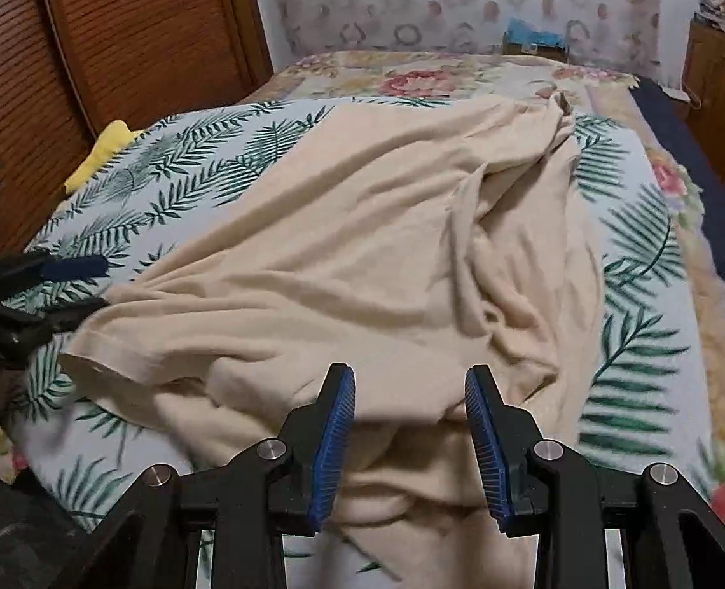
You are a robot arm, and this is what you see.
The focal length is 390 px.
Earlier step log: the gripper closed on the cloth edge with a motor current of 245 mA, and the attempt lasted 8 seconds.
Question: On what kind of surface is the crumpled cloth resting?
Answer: A white, leaf-printed surface.

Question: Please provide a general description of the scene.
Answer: A rumpled piece of beige fabric is spread over a white surface printed with green leaves, with floral fabric visible beyond it. Black gripper jaws with blue ridged inner faces reach in from the bottom, and another dark gripper is partly visible at the left. Brown slatted panels and a patterned curtain-like backdrop appear in the background.

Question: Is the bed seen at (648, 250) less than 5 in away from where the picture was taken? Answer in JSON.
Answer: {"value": false}

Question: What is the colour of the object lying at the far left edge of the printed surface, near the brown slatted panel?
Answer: The object is yellow.

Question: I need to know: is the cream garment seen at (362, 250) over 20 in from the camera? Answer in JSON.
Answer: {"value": false}

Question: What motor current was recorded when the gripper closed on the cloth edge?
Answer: 245 mA.

